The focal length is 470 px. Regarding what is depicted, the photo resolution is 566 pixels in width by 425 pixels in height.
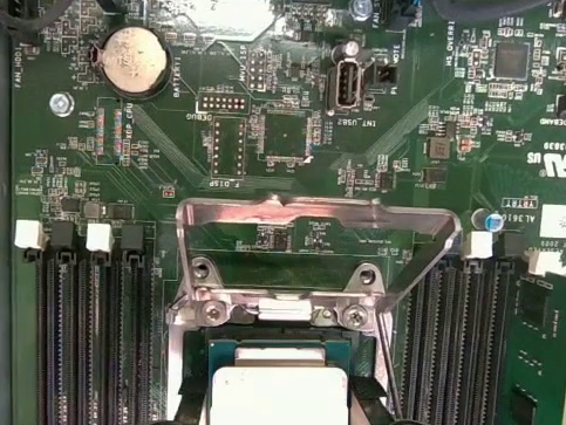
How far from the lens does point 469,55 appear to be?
159 mm

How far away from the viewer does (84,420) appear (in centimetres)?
15.3

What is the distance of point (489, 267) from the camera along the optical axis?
0.16m

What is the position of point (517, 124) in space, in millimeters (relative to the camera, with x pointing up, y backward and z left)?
(30, -162, -80)

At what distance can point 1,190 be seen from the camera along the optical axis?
0.14 meters

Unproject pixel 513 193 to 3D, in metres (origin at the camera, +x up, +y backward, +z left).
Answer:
(0.006, -0.164, -0.079)

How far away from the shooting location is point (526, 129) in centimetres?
16.3

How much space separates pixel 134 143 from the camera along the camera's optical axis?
0.15 metres

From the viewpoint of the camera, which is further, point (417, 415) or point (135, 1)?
point (417, 415)

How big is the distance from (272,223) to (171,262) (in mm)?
37

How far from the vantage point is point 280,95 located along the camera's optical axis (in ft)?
0.50

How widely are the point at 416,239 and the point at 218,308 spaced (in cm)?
7.1

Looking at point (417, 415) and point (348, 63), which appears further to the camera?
point (417, 415)

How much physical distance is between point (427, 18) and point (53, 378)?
0.17 meters

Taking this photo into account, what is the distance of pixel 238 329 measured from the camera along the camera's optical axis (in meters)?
0.15

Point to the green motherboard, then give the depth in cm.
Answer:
[265, 139], 15.4 cm

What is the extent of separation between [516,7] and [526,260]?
8.0 centimetres

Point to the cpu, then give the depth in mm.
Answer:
(277,415), 142 mm
